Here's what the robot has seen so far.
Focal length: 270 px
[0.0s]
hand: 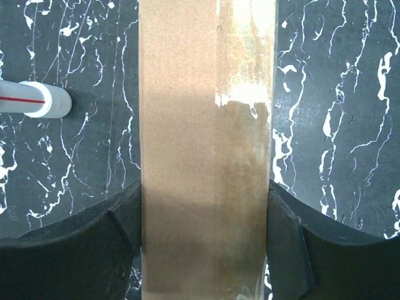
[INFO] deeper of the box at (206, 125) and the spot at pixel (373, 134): The spot at pixel (373, 134).
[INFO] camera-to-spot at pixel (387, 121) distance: 295 mm.
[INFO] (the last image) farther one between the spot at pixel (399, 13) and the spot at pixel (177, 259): The spot at pixel (399, 13).
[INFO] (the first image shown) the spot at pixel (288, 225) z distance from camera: 90 mm.
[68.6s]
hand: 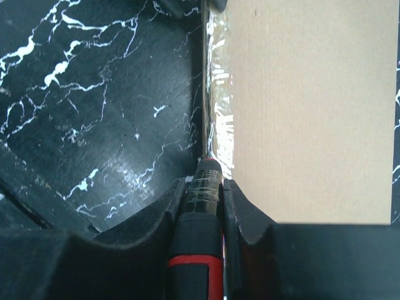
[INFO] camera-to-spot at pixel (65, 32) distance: 271 mm.
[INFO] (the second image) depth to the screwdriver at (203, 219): 101 mm.
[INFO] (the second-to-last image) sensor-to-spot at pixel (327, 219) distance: 83 mm.
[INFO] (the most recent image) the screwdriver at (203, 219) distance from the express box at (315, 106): 225 mm.
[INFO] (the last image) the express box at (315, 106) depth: 277 mm.
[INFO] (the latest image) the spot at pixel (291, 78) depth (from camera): 273 mm.
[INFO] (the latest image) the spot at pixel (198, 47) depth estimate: 286 mm.
